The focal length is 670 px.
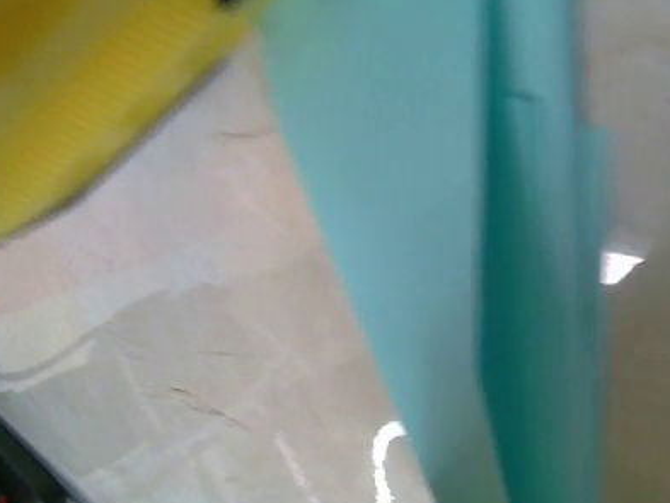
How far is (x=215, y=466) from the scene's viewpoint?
162mm

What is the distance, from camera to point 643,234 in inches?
2.40

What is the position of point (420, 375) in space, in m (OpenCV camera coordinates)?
(0.012, 0.017, 0.091)

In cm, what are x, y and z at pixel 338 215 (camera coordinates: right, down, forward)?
(0.1, -0.5, 9.4)

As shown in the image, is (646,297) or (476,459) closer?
(646,297)

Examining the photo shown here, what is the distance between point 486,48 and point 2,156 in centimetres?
5.6

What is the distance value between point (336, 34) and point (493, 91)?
0.024 meters

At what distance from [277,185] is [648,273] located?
58mm

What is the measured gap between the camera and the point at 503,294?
0.075 metres

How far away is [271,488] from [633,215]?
0.107m

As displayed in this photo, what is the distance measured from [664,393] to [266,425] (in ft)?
0.284

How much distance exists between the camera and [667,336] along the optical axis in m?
0.062

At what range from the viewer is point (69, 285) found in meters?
0.196

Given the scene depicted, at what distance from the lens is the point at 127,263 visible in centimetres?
15.8

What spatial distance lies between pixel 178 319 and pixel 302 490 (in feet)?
0.149

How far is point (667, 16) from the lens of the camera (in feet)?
0.176

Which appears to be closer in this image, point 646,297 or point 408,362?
point 646,297

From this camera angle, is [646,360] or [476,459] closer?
[646,360]

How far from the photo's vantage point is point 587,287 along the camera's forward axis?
6.7 cm

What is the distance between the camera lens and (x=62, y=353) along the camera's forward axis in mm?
228

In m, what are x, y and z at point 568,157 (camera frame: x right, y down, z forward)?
(0.023, -0.009, 0.064)
